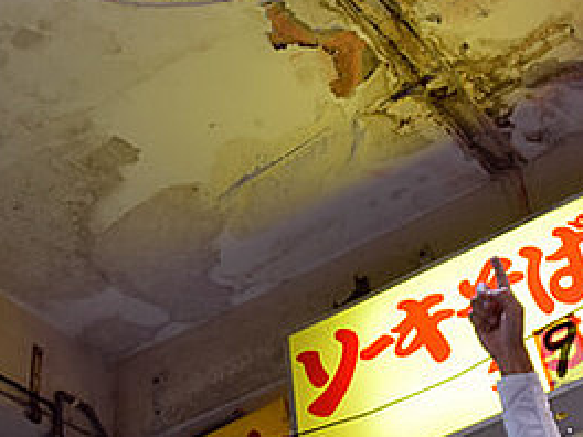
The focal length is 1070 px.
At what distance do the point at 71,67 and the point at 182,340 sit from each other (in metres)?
1.84

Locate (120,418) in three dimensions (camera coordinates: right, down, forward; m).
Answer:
(-0.89, 1.04, 5.87)

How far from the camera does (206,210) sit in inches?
206

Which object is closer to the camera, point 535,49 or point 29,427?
point 535,49

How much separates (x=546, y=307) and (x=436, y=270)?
0.58 metres

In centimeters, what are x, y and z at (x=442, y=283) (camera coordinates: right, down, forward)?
(63, 27, 440)

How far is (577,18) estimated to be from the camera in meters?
4.50

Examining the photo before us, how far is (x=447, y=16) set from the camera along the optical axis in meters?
4.51

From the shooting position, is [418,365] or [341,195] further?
[341,195]

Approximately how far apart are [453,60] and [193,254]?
5.51ft

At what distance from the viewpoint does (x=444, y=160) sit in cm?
506

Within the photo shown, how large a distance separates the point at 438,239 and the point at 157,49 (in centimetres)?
166

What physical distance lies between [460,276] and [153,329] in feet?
6.91

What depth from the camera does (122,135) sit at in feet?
16.0

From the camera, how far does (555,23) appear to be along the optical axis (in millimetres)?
4523

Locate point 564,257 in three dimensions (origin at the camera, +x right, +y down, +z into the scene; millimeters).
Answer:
(1069, 154, 4128)

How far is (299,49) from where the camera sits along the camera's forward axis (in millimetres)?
4604

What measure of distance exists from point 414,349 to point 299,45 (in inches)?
54.6

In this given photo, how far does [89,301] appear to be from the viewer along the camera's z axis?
224 inches

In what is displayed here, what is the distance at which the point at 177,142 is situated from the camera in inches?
195

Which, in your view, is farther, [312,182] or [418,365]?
[312,182]
